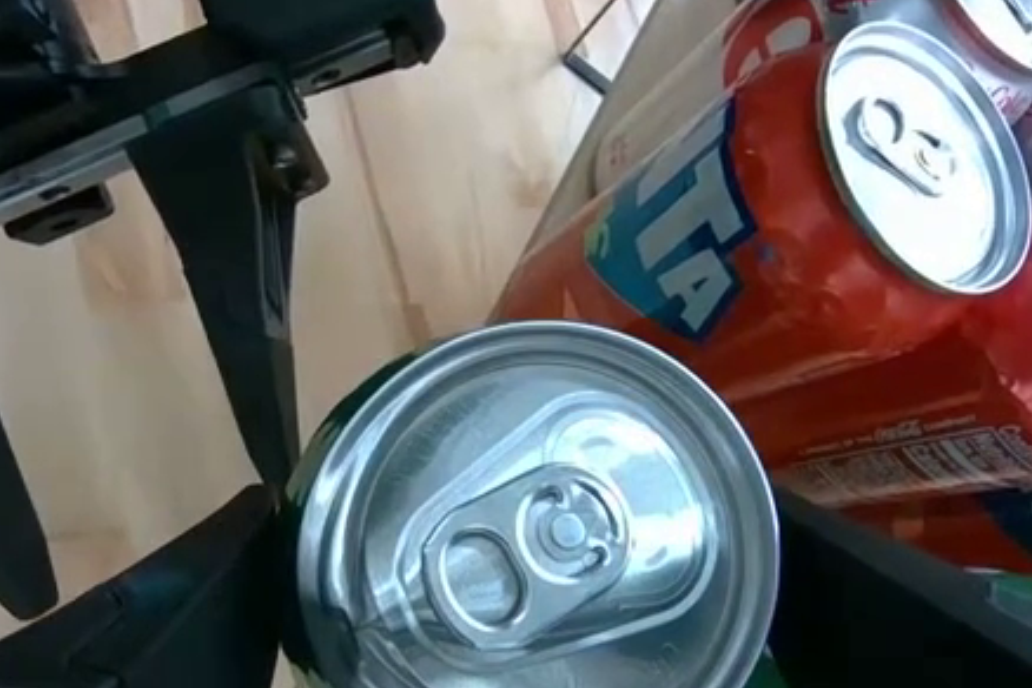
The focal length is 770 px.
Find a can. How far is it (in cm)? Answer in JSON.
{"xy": [531, 500], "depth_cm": 8.9}
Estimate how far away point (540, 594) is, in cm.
8.6
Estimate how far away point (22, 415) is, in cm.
30.7
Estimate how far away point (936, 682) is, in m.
0.07
